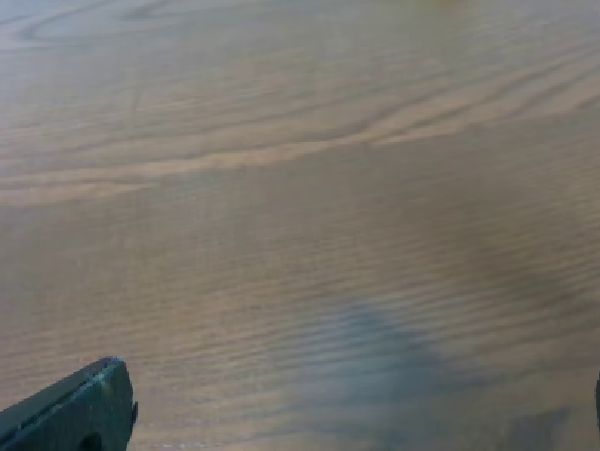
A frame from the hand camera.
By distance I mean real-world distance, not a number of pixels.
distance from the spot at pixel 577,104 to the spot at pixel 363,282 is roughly 198 millimetres
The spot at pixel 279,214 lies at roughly 288 millimetres from the camera.
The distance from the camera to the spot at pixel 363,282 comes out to 249 millimetres.
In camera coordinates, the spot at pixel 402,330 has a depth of 228 millimetres.
